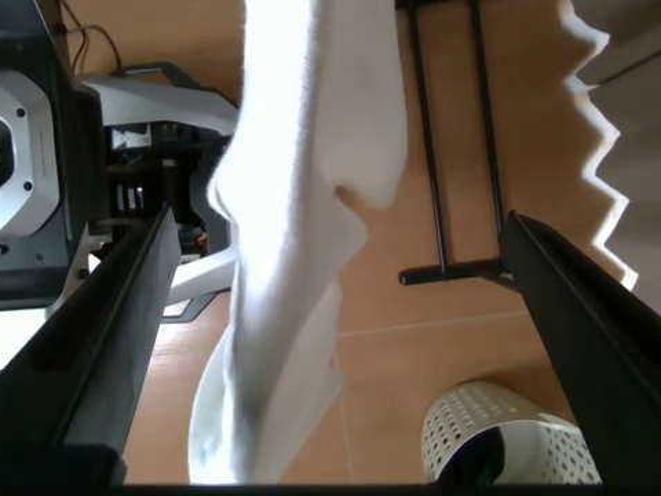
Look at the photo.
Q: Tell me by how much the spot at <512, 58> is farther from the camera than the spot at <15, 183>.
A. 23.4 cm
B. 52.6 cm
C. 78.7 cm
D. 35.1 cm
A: C
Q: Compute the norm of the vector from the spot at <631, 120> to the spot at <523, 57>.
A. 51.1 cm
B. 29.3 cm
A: B
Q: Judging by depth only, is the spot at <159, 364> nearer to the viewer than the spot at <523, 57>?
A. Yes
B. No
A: B
